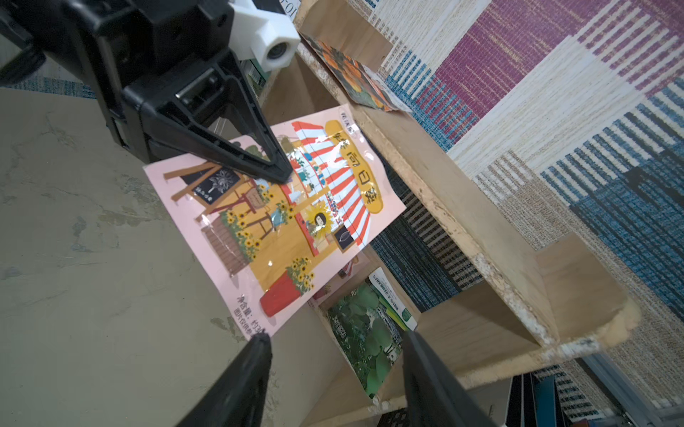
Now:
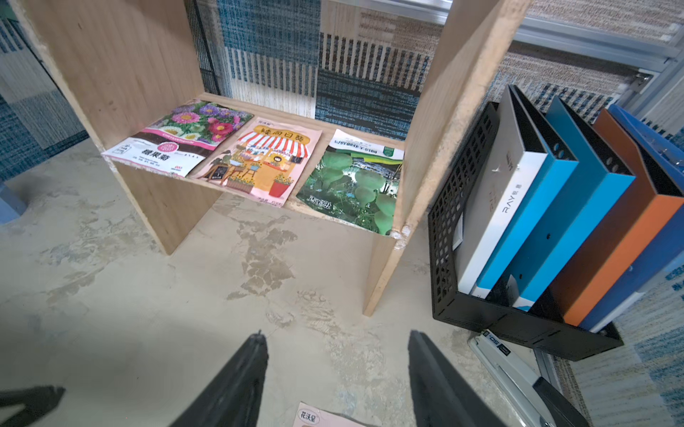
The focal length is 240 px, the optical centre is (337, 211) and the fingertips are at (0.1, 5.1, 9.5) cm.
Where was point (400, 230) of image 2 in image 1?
[381, 400]
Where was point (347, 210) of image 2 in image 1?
[354, 350]
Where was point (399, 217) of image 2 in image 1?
[386, 387]
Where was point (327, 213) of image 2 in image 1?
[339, 341]
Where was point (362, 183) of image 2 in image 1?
[375, 332]
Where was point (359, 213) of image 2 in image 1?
[360, 360]
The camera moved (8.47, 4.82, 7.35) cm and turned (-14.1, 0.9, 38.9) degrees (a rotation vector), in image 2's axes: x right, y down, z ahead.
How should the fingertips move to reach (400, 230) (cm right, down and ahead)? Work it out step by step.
Match in image 1: (381, 400)
Lens distortion: small, but non-square pixels can throw off triangulation
Depth by eye ≈ 27.7 cm
Right of the camera = (x - centre x) × depth / focal length = (400 - 337) × 27.7 / 240 = 7.3 cm
Down from the camera = (y - centre y) × depth / focal length = (230 - 211) × 27.7 / 240 = 2.2 cm
Offset = (right, down, depth) - fingertips = (7.3, 2.2, 27.7) - (0.1, 5.1, 9.5) = (7.2, -2.9, 18.2) cm
Would the fingertips close on that exact spot? no
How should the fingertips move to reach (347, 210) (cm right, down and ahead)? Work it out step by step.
Match in image 1: (354, 350)
Lens distortion: small, but non-square pixels can throw off triangulation
Depth by eye ≈ 28.6 cm
Right of the camera = (x - centre x) × depth / focal length = (347 - 337) × 28.6 / 240 = 1.2 cm
Down from the camera = (y - centre y) × depth / focal length = (210 - 211) × 28.6 / 240 = -0.1 cm
Offset = (right, down, depth) - fingertips = (1.2, -0.1, 28.6) - (0.1, 5.1, 9.5) = (1.1, -5.2, 19.1) cm
Would the fingertips close on that exact spot? no
